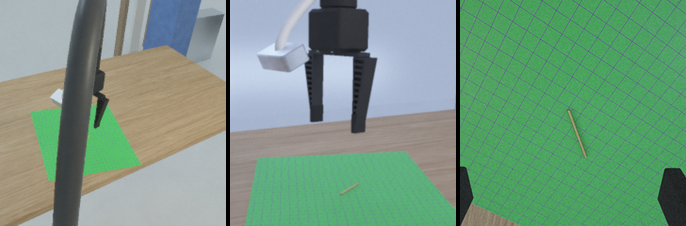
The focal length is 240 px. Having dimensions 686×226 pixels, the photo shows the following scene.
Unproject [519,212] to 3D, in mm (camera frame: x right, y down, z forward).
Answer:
(-59, 109, 265)

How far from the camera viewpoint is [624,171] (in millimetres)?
241

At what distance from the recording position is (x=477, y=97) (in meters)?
0.21

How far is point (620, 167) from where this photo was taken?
0.24m

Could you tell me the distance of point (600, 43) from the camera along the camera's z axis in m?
0.19

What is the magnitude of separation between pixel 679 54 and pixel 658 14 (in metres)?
0.04

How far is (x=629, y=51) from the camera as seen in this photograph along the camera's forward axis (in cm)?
19.4

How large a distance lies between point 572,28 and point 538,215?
19.8cm

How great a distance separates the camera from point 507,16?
7.28 inches

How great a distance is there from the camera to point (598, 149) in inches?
9.10

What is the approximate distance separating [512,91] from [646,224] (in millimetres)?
205

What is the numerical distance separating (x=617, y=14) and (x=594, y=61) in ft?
0.13

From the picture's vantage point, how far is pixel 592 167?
240mm

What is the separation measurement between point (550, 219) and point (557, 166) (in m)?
0.07

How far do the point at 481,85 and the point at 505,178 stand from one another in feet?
0.33

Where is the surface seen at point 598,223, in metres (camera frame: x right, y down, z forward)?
(0.029, 0.124, 0.270)

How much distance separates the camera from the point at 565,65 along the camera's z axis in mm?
199

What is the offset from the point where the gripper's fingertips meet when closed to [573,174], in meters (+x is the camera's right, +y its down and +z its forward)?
(0.004, 0.028, 0.127)

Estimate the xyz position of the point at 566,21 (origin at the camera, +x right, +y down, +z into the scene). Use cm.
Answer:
(-0.5, -7.1, 18.6)
